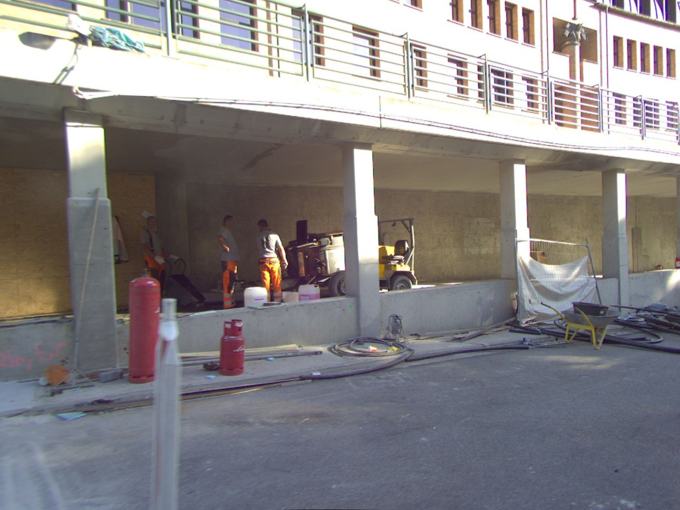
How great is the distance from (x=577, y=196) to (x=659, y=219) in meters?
6.79

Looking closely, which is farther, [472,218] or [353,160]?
[472,218]

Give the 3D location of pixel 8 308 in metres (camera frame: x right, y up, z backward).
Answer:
(-6.29, -0.97, -7.77)

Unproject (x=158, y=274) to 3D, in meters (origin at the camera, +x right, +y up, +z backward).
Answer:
(-3.79, -0.40, -8.63)

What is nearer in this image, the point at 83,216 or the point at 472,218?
the point at 83,216

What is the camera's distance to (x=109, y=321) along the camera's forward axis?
506 cm

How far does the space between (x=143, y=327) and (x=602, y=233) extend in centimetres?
1175

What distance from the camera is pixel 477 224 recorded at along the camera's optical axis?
15556mm

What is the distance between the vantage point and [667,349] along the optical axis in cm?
697

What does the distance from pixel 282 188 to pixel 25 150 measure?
587cm

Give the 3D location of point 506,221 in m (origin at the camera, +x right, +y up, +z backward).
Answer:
(3.69, 0.71, -9.39)

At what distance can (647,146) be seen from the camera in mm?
11392

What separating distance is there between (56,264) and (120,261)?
1.14 meters

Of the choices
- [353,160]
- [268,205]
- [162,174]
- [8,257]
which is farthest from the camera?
[268,205]

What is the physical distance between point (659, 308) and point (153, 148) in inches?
499

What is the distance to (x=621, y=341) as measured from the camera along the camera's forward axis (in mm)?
7553

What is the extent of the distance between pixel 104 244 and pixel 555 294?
9386 millimetres

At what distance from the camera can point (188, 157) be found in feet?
26.7

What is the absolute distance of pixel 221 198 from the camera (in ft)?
34.9

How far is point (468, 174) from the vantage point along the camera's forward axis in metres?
12.1

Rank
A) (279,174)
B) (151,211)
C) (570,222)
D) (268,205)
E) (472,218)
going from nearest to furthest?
(151,211) < (279,174) < (268,205) < (472,218) < (570,222)

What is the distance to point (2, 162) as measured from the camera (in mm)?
7633

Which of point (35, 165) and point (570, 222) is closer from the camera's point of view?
point (35, 165)
